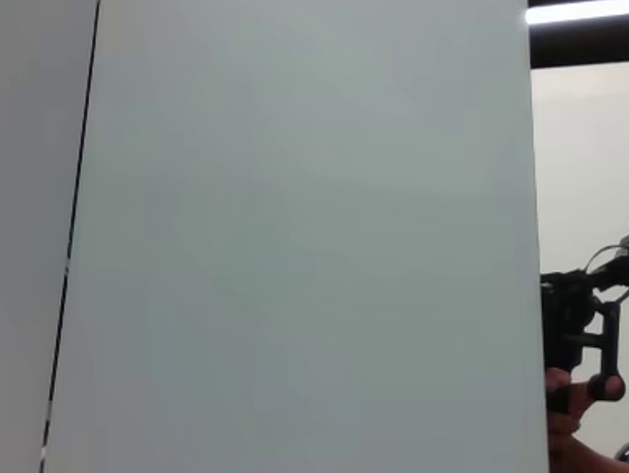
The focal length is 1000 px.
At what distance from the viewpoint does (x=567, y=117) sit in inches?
139.86

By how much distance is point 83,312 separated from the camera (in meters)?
0.840

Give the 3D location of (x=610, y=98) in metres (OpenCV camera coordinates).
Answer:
(1.017, -0.479, 3.582)

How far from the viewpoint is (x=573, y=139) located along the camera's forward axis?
3.514 metres

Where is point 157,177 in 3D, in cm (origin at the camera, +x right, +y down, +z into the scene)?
(-13.8, -5.2, 87.6)

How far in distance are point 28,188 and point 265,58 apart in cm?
25.2

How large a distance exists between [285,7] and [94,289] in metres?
0.309

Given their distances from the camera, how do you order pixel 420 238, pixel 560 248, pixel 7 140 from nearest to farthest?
pixel 7 140 → pixel 420 238 → pixel 560 248

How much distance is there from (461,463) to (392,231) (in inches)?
7.66

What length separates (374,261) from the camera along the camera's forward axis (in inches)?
32.75

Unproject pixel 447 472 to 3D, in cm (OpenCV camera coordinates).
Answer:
(10.0, 17.9, 77.1)

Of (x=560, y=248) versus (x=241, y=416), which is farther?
(x=560, y=248)

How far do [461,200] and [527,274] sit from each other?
0.266 ft

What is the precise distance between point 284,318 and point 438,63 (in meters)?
0.262

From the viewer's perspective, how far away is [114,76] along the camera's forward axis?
91.3 centimetres

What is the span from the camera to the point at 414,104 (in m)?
0.873

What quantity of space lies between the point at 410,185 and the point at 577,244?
2610 millimetres

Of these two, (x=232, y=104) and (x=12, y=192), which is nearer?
(x=12, y=192)

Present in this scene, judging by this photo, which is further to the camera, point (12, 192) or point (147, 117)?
point (147, 117)

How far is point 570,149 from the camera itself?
11.480ft

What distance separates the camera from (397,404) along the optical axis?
2.595 feet

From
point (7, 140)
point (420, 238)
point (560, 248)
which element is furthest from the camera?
point (560, 248)

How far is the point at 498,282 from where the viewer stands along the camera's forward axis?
0.817 m
